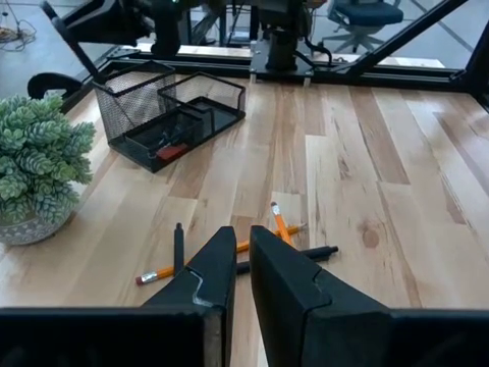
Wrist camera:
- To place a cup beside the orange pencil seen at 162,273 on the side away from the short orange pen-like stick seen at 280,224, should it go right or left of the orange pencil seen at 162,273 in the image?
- left
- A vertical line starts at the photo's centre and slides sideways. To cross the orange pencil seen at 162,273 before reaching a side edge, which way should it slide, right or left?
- left
